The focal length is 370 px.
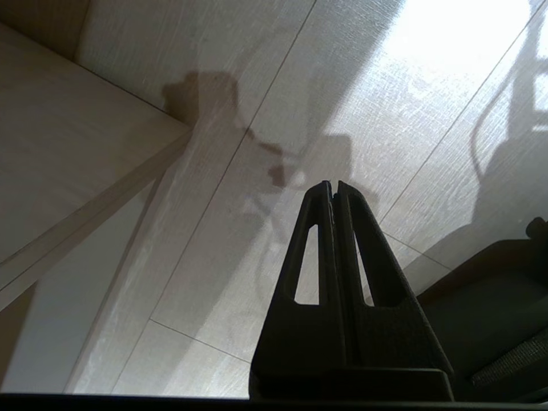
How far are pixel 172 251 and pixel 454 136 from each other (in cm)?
38.2

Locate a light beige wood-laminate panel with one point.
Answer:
[20,170]

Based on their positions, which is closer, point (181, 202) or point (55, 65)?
point (55, 65)

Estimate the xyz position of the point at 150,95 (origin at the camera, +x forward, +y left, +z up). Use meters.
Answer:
(0.418, 0.135, 0.122)

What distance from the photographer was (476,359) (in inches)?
12.23

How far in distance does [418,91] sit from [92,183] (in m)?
0.331

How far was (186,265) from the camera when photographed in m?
0.511

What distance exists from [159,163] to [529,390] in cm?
35.6

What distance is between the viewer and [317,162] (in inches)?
17.17

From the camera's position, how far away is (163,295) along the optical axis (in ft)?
1.760

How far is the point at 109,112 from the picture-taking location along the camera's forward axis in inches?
13.40

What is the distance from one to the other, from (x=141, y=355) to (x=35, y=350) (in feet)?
0.552

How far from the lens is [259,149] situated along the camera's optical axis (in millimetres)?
435

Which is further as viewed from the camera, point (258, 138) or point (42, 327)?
point (42, 327)

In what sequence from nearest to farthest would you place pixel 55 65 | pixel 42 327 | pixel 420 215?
1. pixel 55 65
2. pixel 420 215
3. pixel 42 327

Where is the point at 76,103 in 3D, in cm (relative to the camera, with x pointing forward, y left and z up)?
(32.1, 16.5, 8.5)

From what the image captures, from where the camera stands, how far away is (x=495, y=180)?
0.428m

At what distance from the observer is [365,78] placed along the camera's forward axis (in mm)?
393
